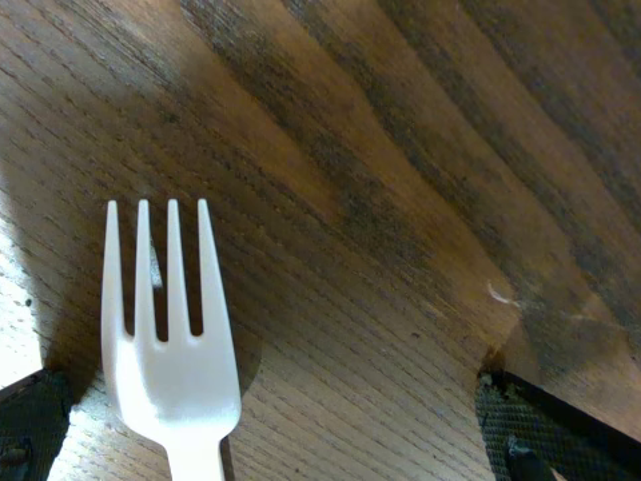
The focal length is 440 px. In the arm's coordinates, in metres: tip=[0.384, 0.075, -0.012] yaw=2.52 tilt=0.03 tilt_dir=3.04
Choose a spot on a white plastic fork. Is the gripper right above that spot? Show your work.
White plastic fork: at (172, 381)
Where the gripper would land: (265, 388)
Offset right in the image ~ -0.018 m
Offset up in the image ~ 0.009 m
Image right, in the arm's axes = (cos(yaw), sin(yaw)) = (cos(2.52), sin(2.52)) = (-0.813, 0.582)
Image up, in the arm's axes = (-sin(yaw), cos(yaw)) = (-0.582, -0.813)
Move = offset right * image right + offset up * image up = -0.018 * (-0.813, 0.582) + 0.009 * (-0.582, -0.813) = (0.009, -0.018) m
Goal = tip + move = (0.384, 0.075) + (0.009, -0.018) = (0.393, 0.057) m
Length of the move = sqrt(0.009**2 + (-0.018)**2) = 0.02012 m
Lined up (within 0.02 m)? 0.02012 >= 0.02, so no
